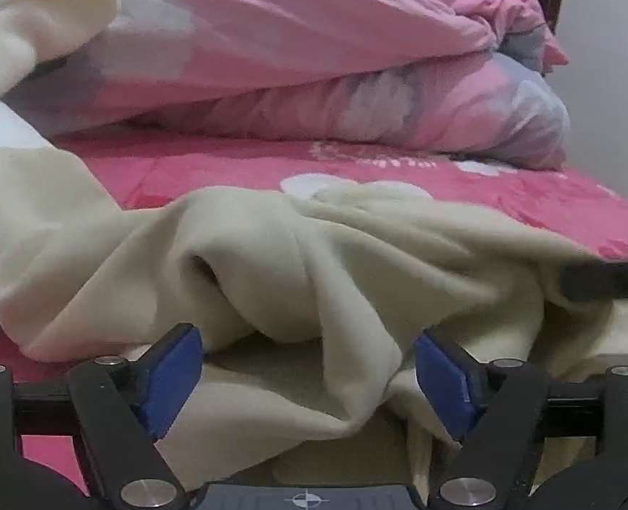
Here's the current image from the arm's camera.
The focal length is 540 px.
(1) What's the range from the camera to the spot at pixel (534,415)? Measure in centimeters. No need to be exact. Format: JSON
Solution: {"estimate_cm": 8}
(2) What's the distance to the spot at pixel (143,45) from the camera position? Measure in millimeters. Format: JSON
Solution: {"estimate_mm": 522}
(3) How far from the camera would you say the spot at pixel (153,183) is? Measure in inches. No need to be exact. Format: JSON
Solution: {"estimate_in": 21}
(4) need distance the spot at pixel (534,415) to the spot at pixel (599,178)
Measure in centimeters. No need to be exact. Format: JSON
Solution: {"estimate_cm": 195}
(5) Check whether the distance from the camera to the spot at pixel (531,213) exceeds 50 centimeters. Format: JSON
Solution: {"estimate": true}
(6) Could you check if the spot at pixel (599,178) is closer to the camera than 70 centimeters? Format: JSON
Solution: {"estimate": false}
